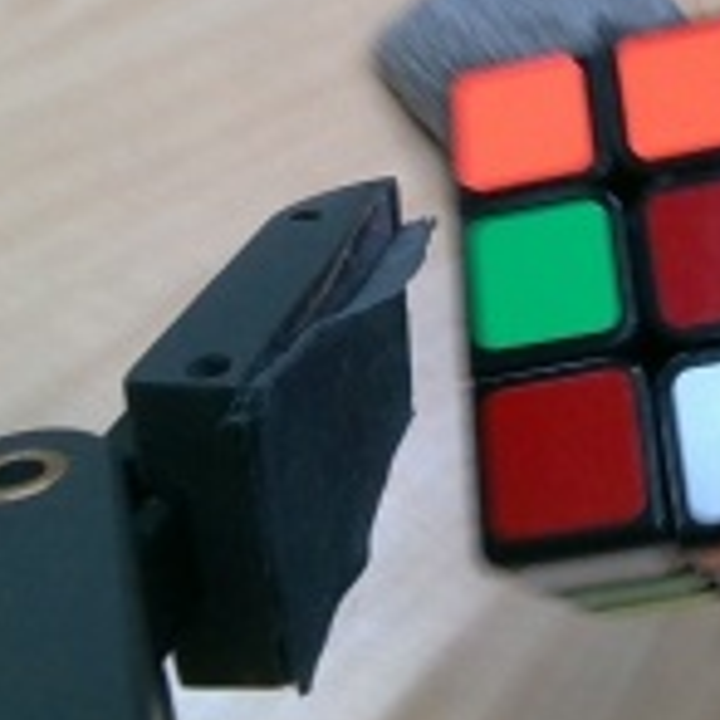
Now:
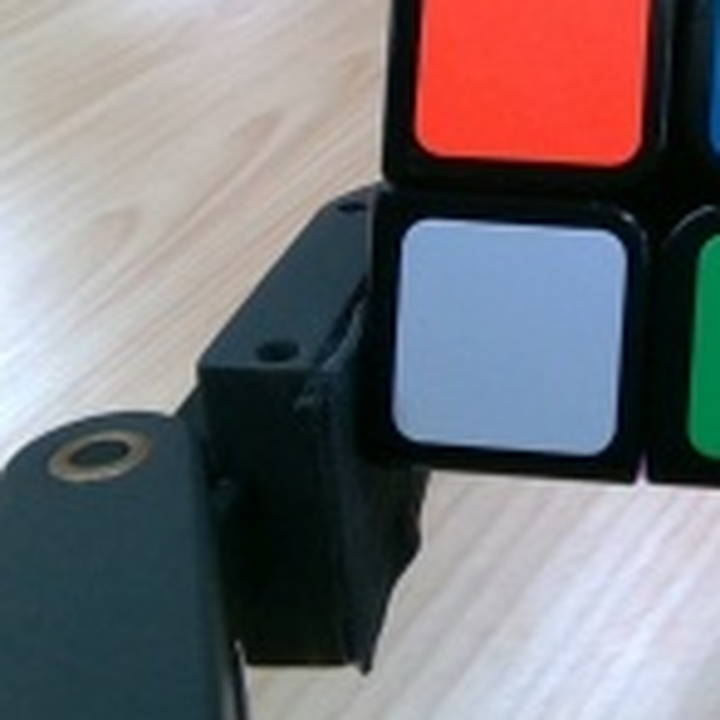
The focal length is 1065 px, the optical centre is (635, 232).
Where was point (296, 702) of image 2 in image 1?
out of view
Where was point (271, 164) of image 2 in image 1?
[37, 45]
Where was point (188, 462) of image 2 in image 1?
on the gripper
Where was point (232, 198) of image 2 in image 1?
out of view
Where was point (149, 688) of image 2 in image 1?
on the gripper
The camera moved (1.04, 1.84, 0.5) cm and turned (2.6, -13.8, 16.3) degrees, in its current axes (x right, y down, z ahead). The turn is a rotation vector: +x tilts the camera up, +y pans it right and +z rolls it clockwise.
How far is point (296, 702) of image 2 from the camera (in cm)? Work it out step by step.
Same point in image 1: out of view, so can't triangulate
Depth by eye ≈ 16.8 cm
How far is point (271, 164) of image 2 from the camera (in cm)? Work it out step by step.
Same point in image 1: (37, 45)
Lens distortion: small
Corrected for the turn = (37, 45) rotated by (-2.6, 13.8, -16.3) degrees = (320, 233)
Shift in y = 233 - 164 = 69 px
Pixels from centre = 233 - 232 = 1 px
Depth = (focal length × move down - pixels from centre × move ahead) / shift = (1065 × 1.84 - 1 × 0.5) / 69 = (1959.6 - 0.5) / 69 = 1959.1 / 69 = 28.4 cm
